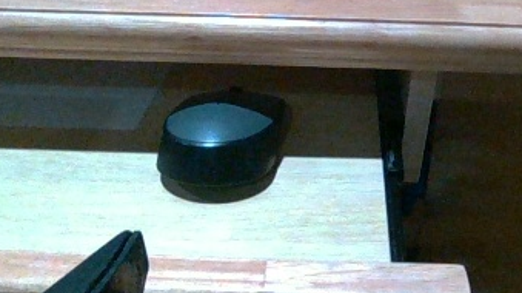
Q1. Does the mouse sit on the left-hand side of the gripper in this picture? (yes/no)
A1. Yes.

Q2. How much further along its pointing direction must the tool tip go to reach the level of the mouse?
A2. 17.3 centimeters in the pointing direction.

